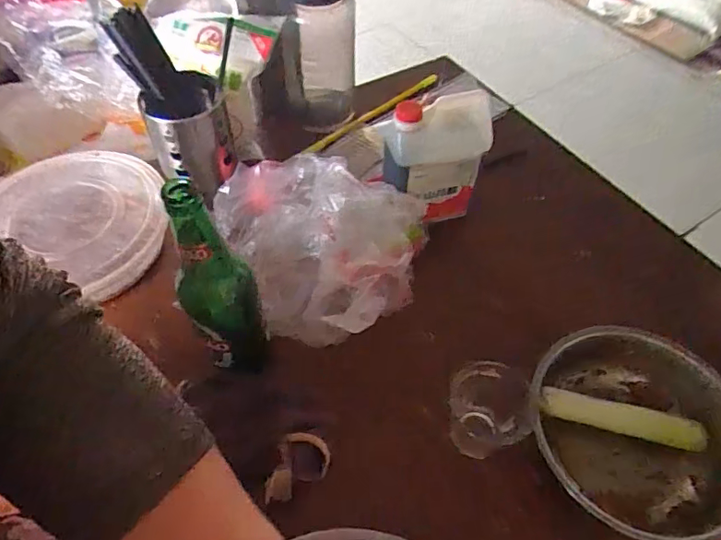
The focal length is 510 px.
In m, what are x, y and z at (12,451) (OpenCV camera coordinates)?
(-0.182, 0.095, 0.269)

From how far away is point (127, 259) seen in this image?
1.919 feet

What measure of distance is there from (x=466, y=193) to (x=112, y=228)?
42.8 cm

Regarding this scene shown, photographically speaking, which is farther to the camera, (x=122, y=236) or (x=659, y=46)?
(x=659, y=46)

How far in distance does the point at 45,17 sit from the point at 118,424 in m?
1.510

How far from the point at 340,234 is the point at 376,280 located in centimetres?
8.4

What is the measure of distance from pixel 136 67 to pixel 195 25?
0.137m

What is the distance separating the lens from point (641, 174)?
173.1 centimetres

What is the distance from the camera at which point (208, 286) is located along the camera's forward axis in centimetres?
41.8

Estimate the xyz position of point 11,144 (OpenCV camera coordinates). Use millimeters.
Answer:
(-915, -330, 1345)

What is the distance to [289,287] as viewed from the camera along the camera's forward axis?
24.51 inches

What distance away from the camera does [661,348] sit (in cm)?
51.5

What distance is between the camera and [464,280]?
90.3 cm

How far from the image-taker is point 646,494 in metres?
0.498

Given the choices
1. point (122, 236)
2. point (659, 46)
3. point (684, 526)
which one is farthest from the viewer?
point (659, 46)

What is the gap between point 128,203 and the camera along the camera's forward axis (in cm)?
65.5

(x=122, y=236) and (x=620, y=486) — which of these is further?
(x=122, y=236)

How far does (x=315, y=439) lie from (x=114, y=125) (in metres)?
1.189

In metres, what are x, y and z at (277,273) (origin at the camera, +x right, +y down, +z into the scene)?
(-0.102, 0.004, 0.626)

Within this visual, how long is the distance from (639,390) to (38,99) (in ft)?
4.883

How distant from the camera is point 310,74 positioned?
730 millimetres

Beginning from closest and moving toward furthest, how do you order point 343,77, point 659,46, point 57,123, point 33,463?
point 33,463 < point 343,77 < point 57,123 < point 659,46

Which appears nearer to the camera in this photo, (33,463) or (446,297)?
(33,463)
